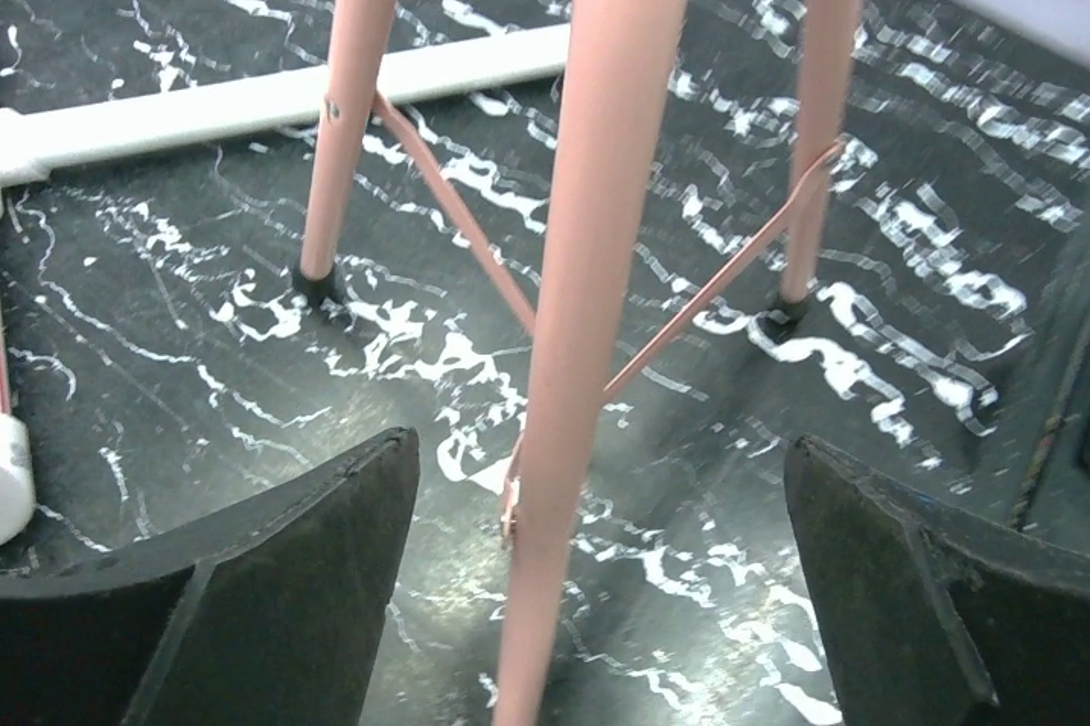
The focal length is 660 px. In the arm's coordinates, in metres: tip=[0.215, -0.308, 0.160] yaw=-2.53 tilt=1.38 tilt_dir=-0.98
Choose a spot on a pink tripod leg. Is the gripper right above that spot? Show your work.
Pink tripod leg: at (609, 98)
Going straight down, the gripper lands at: (598, 445)
Gap right in the image ≈ -0.008 m
Gap up in the image ≈ 0.012 m
Image right, in the arm's axes = (cos(yaw), sin(yaw)) = (cos(-2.53), sin(-2.53)) = (-0.819, -0.574)
Image up, in the arm's axes = (-sin(yaw), cos(yaw)) = (0.574, -0.819)
Move = gap right × image right + gap up × image up = -0.008 × (-0.819, -0.574) + 0.012 × (0.574, -0.819) = (0.013, -0.005) m
Goal = tip + move = (0.215, -0.308) + (0.013, -0.005) = (0.228, -0.313) m
Length of the move = √(0.013² + (-0.005)²) = 0.014 m
Lined up (within 0.02 m)? 0.014 < 0.02, so yes
